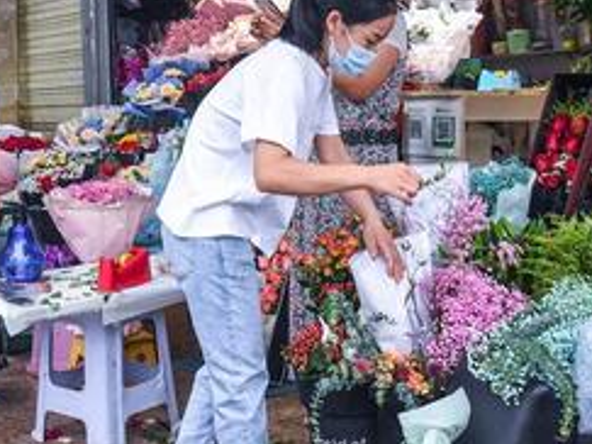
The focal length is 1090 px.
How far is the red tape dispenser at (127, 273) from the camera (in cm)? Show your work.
Edges: (95, 279), (151, 263)
Physical span ≈ 23.0 cm
Span in the image = √((151 − 95)² + (279 − 263)²) = 58 px
Distance = focal length × physical span / span in the image = 1090 × 23.0 / 58 = 432.2 cm
